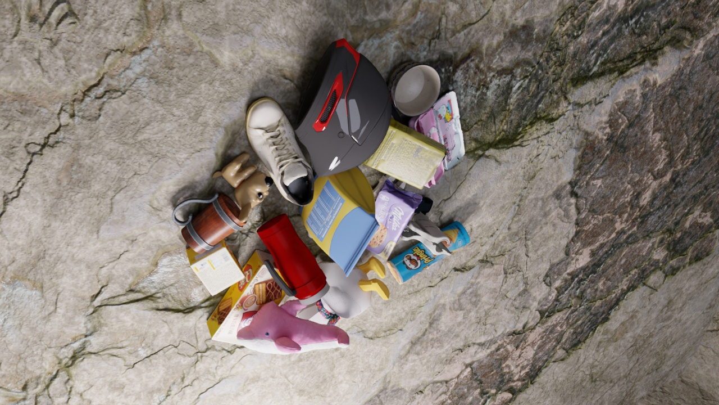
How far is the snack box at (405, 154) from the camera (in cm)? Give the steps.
Opposite edges: (380, 143), (435, 171)
Actual size: about 13.5 cm
Apparent size = sqrt((435 - 380)^2 + (171 - 143)^2) = 62 px
Focal length: about 520 px
Distance = focal length * actual size / apparent size = 520 * 13.5 / 62 = 113.2 cm
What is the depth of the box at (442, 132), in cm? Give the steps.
Opposite edges: (453, 91), (427, 187)
Actual size: about 23.7 cm
Apparent size = sqrt((453 - 427)^2 + (187 - 91)^2) = 99 px
Distance = focal length * actual size / apparent size = 520 * 23.7 / 99 = 124.5 cm
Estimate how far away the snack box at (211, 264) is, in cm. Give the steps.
Opposite edges: (188, 247), (215, 295)
Actual size: about 11.9 cm
Apparent size = sqrt((215 - 188)^2 + (295 - 247)^2) = 55 px
Distance = focal length * actual size / apparent size = 520 * 11.9 / 55 = 112.5 cm
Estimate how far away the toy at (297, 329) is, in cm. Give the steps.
Opposite edges: (237, 339), (342, 329)
Actual size: about 24.5 cm
Apparent size = sqrt((342 - 237)^2 + (339 - 329)^2) = 105 px
Distance = focal length * actual size / apparent size = 520 * 24.5 / 105 = 121.3 cm
